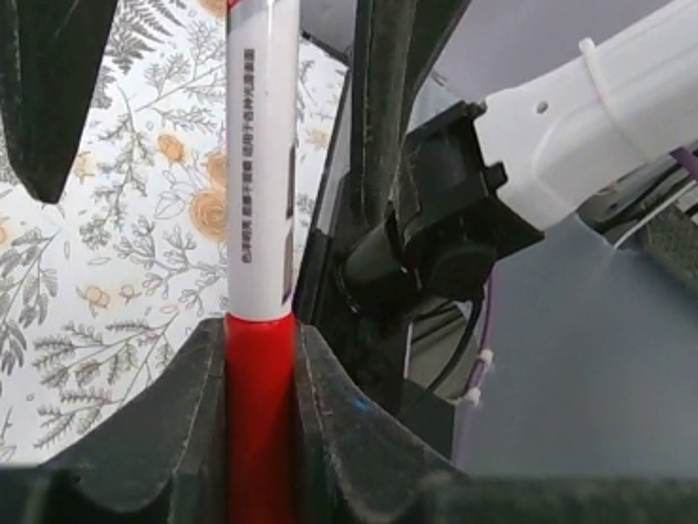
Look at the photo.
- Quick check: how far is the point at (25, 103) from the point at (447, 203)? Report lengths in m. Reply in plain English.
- The distance separating the point at (25, 103) and the point at (447, 203) is roughly 0.299 m.
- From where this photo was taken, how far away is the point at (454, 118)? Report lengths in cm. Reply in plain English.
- The distance between the lens and the point at (454, 118) is 41.3 cm.
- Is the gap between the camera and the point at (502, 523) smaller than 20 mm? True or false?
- False.
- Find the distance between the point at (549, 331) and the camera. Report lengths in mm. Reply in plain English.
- The range from the camera to the point at (549, 331) is 619 mm.
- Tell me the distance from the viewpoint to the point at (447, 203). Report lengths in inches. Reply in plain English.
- From where the picture was taken, the point at (447, 203) is about 15.7 in away.
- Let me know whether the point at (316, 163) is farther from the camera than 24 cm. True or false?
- True.
